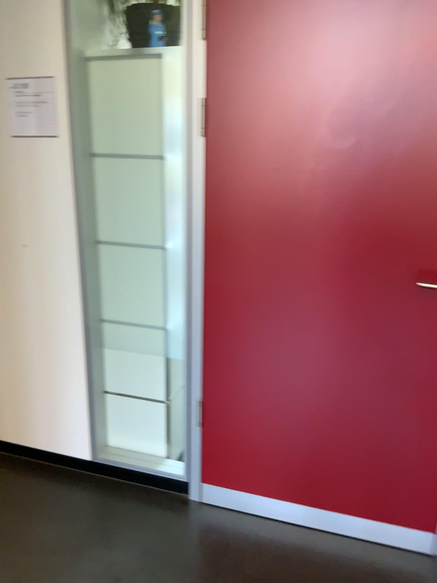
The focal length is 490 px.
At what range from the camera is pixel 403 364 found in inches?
66.0

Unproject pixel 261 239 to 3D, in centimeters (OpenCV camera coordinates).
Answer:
(16, -16, 173)

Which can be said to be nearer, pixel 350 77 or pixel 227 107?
pixel 350 77

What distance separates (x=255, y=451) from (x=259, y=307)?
0.61 metres

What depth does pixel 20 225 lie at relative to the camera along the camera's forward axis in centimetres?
202

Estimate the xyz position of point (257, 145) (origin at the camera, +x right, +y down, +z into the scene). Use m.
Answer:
(0.13, -0.47, 1.65)

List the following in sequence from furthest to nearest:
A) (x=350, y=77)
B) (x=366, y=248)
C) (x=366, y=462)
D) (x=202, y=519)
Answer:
1. (x=202, y=519)
2. (x=366, y=462)
3. (x=366, y=248)
4. (x=350, y=77)

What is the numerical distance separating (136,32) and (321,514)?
1954 mm

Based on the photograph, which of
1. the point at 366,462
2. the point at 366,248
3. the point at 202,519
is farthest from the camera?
the point at 202,519

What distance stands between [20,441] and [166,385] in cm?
80

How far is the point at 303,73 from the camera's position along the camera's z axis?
1.54 m

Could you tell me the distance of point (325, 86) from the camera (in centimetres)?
153

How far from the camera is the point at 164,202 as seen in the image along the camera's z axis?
1.92 meters

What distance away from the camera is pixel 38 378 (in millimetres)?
2217

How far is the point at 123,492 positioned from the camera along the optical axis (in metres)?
2.15

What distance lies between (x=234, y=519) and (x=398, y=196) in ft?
4.63

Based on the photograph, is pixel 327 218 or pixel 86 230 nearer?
pixel 327 218

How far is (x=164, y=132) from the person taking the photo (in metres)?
1.84

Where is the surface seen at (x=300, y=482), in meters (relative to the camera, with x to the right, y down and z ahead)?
(0.33, 0.79, 1.94)

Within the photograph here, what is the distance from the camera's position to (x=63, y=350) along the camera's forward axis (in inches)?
84.0

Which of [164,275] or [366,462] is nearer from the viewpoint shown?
[366,462]

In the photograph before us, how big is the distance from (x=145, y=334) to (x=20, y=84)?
3.61 feet

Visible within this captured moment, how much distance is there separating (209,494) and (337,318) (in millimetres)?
959
